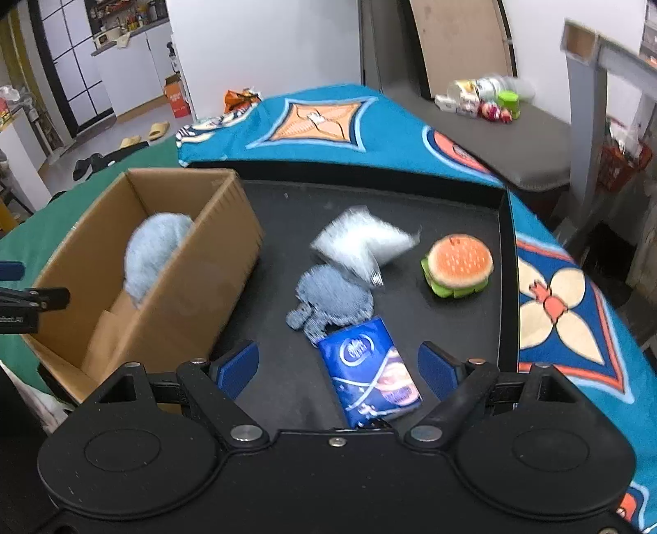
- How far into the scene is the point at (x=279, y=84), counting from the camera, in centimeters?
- 132.3 centimeters
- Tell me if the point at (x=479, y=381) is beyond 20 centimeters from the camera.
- no
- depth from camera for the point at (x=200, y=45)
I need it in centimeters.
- 101.7 centimeters
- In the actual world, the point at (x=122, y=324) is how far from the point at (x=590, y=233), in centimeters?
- 83.5 centimeters
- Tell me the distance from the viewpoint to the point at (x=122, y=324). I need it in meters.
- 0.245 meters
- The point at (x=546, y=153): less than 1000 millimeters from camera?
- yes
